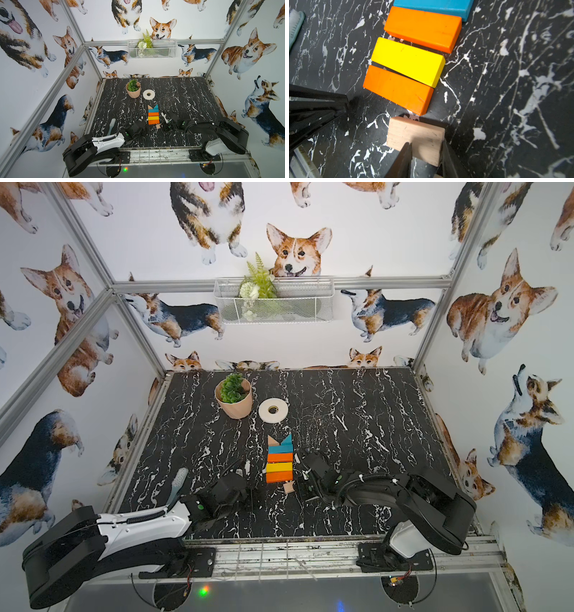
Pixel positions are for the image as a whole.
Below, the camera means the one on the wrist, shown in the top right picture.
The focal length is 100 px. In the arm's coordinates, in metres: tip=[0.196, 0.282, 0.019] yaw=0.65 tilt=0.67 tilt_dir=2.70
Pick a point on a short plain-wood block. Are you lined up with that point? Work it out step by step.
Short plain-wood block: at (412, 132)
Going straight down, the gripper lands at: (428, 147)
Gap right in the image ≈ -0.013 m
Gap up in the image ≈ 0.013 m
Image right, in the arm's axes = (cos(yaw), sin(yaw)) = (cos(0.65), sin(0.65)) = (0.796, 0.605)
Image up, in the arm's axes = (-sin(yaw), cos(yaw)) = (-0.605, 0.796)
Move = gap right · image right + gap up · image up = -0.013 · (0.796, 0.605) + 0.013 · (-0.605, 0.796) = (-0.018, 0.002) m
Goal = tip + move = (0.196, 0.282) + (-0.018, 0.002) = (0.178, 0.284) m
Distance to move = √((-0.018)² + 0.002²) = 0.018 m
Lined up (within 0.02 m)? 0.018 < 0.02, so yes
